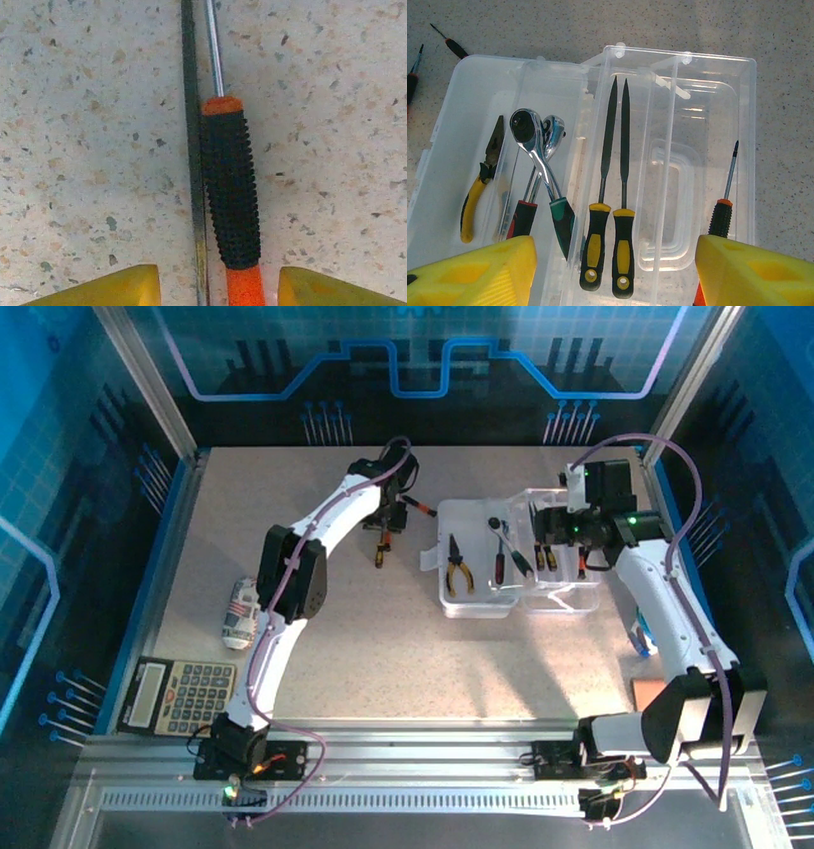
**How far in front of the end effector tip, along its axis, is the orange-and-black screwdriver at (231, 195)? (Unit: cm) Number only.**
2.0

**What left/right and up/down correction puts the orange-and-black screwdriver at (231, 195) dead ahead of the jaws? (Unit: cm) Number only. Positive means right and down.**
(0.3, -1.2)

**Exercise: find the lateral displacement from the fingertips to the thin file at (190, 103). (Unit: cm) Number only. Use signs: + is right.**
-0.8

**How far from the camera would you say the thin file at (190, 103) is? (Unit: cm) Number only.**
11.2

